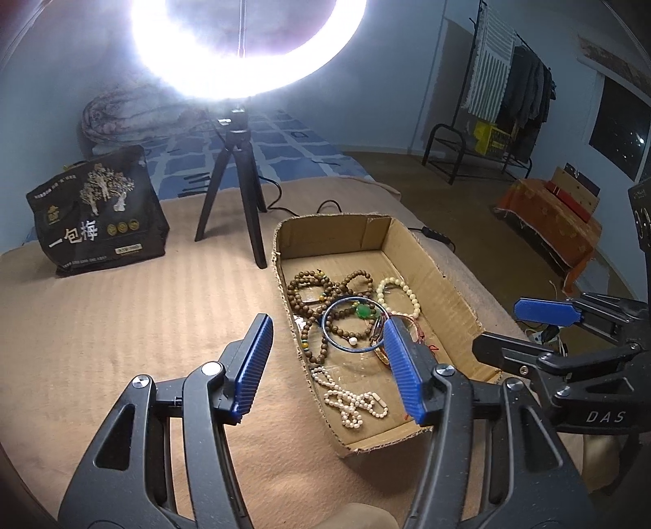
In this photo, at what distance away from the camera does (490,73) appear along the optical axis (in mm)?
1161

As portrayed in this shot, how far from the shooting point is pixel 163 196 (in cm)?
45.1

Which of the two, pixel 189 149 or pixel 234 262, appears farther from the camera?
pixel 189 149

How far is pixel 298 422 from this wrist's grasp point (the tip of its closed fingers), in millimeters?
129

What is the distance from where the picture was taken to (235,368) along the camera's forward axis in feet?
0.253

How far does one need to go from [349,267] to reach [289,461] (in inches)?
9.77

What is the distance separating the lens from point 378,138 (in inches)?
70.51

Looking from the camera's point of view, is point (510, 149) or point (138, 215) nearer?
point (138, 215)

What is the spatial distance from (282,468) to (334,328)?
0.506 feet

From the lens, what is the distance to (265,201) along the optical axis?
44.9cm

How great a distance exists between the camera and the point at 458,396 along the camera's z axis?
2.39 inches

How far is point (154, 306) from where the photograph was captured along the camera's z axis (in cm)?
25.0

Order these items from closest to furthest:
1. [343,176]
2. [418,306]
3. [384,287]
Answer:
[418,306] → [384,287] → [343,176]

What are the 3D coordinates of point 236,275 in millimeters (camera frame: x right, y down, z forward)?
(-117, 24, 310)

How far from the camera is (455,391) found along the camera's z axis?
0.063 m

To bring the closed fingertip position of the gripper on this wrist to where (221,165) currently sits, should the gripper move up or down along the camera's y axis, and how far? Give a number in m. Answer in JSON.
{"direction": "up", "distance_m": 0.153}

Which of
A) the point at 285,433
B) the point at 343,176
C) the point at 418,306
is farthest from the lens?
the point at 343,176

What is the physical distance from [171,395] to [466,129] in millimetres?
2438

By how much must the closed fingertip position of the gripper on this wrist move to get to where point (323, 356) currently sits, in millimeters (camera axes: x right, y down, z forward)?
(-3, 64, 103)

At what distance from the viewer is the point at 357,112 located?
1.578 metres

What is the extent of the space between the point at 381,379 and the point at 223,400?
0.638 ft

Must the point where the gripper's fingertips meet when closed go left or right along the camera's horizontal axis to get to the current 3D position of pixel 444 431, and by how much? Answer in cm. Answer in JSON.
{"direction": "right", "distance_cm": 3.2}

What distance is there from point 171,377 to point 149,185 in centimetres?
23.8

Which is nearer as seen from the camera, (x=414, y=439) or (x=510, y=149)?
(x=414, y=439)

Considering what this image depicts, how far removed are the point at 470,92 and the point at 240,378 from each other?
197.3 centimetres

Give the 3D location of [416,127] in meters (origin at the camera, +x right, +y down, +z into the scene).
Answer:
(0.755, -1.083, 1.804)

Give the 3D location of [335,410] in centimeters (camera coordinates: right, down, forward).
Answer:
(0.8, 13.8, 19.5)
